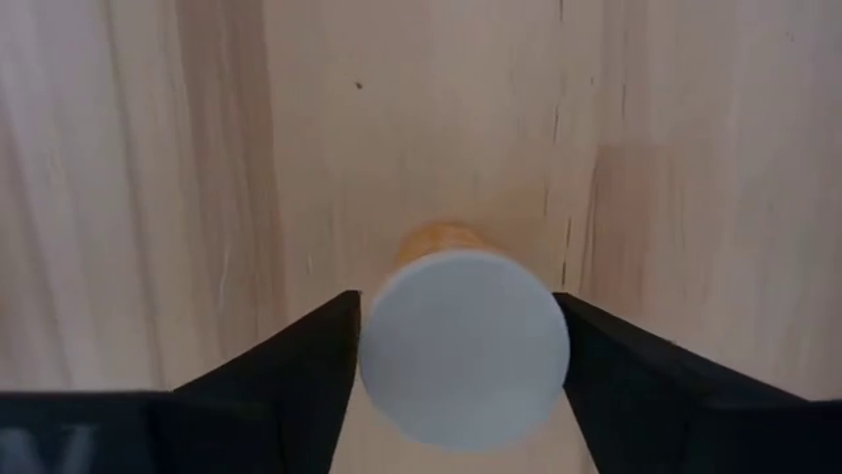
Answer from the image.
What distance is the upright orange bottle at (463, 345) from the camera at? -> Roughly 8.7cm.
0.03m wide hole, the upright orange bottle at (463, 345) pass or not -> No
